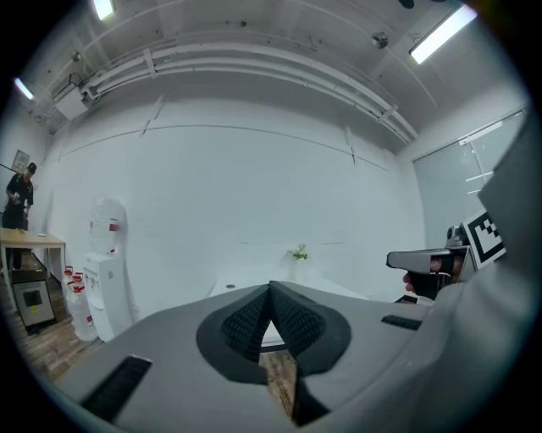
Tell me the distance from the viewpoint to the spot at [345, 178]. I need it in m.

1.38 metres

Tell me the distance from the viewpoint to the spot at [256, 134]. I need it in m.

1.21 metres

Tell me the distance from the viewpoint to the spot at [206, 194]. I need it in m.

1.01 metres

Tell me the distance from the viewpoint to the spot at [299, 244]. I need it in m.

1.12 metres

